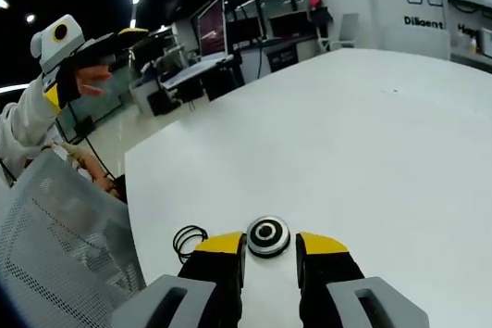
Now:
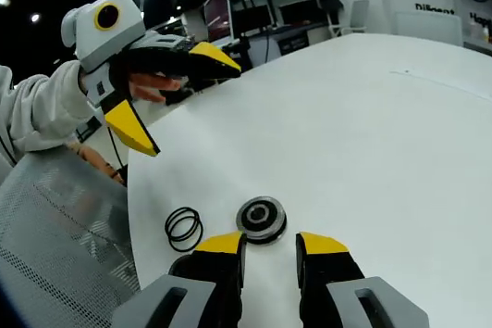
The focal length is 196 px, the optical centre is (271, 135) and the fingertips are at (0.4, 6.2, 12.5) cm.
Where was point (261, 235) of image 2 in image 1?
[267, 251]
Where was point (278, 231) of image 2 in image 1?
[283, 247]
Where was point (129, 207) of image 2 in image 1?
[131, 222]
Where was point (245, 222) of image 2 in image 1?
[253, 238]
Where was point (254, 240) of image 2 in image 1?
[261, 254]
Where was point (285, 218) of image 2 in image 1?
[289, 235]
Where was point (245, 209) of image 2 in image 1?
[253, 227]
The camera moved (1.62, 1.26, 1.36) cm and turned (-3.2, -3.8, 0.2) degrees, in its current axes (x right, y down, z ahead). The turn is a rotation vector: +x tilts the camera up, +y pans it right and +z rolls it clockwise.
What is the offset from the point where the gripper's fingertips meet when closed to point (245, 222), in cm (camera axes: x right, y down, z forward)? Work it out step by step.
Same point in image 1: (253, 238)
Lens distortion: large, but it has little effect on this depth
Without the rotation = (253, 238) rotated by (3.2, 3.8, -0.2) degrees = (267, 224)
Disparity in x = 267 - 245 = 22 px
Pixels from centre = 267 - 271 = -4 px
Depth = (focal length · move right - pixels from centre · move ahead) / disparity = (196 · 1.62 - (-4) · 1.36) / 22 = (317.52 - (-5.44)) / 22 = 322.96 / 22 = 14.7 cm
Right of the camera ≈ -2.1 cm
Down from the camera ≈ 7.1 cm
From the fingertips = (right, down, depth) - fingertips = (-2.1, 7.1, 14.7) - (0.4, 6.2, 12.5) = (-2.5, 0.9, 2.2) cm
Between the fingers? no
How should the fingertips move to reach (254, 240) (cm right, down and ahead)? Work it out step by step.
Same point in image 1: (261, 254)
Lens distortion: large, but it has little effect on this depth
Without the rotation = (261, 254) rotated by (3.2, 3.8, -0.2) degrees = (275, 239)
Disparity in x = 275 - 254 = 21 px
Pixels from centre = 275 - 271 = 4 px
Depth = (focal length · move right - pixels from centre · move ahead) / disparity = (196 · 1.62 - 4 · 1.36) / 21 = (317.52 - 5.44) / 21 = 312.08 / 21 = 14.9 cm
Right of the camera ≈ -1.4 cm
Down from the camera ≈ 8.9 cm
From the fingertips = (right, down, depth) - fingertips = (-1.4, 8.9, 14.9) - (0.4, 6.2, 12.5) = (-1.8, 2.7, 2.4) cm
Between the fingers? no
